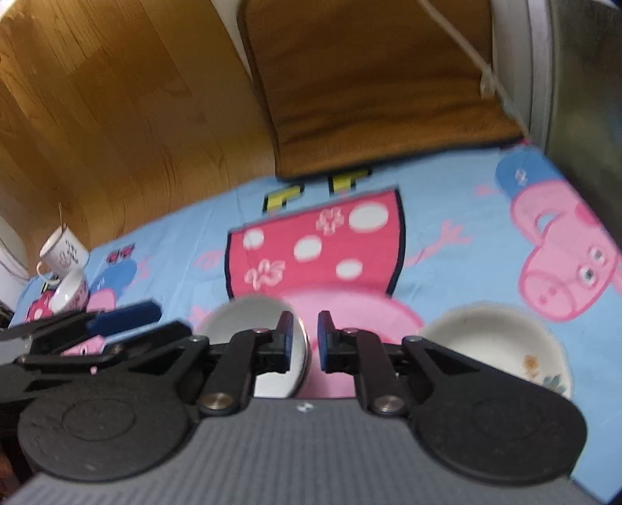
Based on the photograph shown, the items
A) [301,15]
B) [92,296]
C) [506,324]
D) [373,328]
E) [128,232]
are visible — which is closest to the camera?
[506,324]

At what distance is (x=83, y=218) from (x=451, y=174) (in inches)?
27.08

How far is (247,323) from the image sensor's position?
0.565ft

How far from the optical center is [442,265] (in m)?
0.221

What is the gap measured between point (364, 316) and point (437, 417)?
171mm

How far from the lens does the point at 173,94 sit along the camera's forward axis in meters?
0.365

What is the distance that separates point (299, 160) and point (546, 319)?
0.360 m

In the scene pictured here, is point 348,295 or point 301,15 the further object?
point 301,15

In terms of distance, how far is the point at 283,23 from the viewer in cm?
29.1

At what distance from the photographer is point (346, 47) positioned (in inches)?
12.51

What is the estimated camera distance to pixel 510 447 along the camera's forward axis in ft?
0.112

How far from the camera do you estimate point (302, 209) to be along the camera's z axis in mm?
338

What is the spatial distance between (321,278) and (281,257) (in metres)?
0.056

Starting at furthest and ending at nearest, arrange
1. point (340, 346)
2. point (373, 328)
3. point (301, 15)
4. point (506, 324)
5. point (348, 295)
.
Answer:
point (301, 15) > point (348, 295) > point (373, 328) > point (506, 324) > point (340, 346)

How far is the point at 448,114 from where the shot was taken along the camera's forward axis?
361 millimetres

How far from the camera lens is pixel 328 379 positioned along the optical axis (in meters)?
0.193

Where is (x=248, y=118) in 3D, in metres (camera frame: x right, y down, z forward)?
(-0.088, -0.207, 0.413)

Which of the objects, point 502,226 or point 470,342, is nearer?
point 470,342

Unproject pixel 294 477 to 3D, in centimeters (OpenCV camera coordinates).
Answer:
(-0.2, 3.7, 3.6)

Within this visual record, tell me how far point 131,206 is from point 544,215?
632 mm

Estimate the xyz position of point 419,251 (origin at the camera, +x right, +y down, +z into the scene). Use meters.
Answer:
(0.100, 0.000, 0.238)

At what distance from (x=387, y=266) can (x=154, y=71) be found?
0.418 metres

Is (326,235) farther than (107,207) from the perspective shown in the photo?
No
